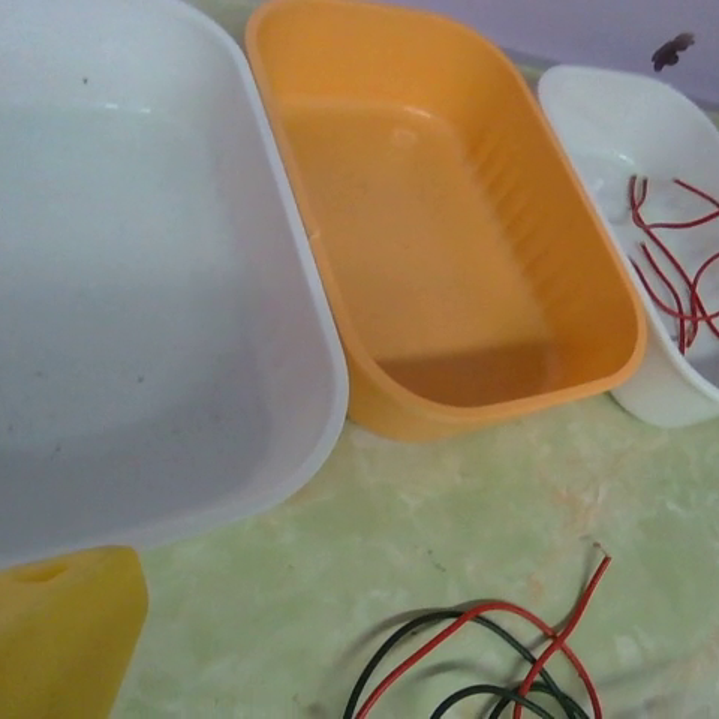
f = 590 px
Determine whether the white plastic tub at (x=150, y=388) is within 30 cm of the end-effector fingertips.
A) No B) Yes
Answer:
B
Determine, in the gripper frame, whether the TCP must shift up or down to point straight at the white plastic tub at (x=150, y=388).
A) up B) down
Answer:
B
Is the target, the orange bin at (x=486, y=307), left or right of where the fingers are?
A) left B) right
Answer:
B
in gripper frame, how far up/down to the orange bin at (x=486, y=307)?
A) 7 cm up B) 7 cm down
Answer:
B
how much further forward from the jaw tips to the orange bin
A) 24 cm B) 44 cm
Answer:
A
